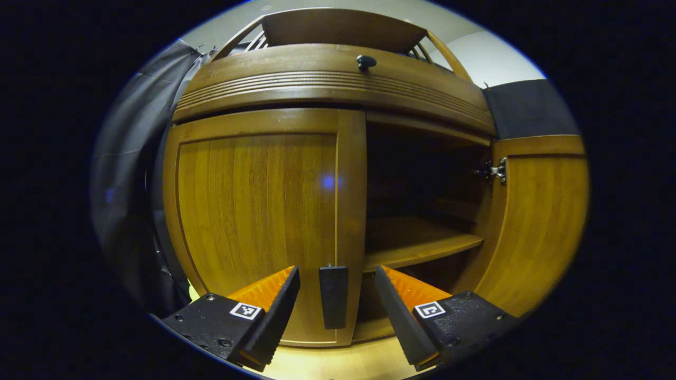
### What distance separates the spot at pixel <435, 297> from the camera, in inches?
2.9

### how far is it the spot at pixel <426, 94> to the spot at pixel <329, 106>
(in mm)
133

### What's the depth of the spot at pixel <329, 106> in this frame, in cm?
15.7

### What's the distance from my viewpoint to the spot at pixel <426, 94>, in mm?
164

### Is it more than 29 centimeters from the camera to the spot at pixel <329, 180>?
Nope

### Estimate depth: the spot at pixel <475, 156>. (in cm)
24.1

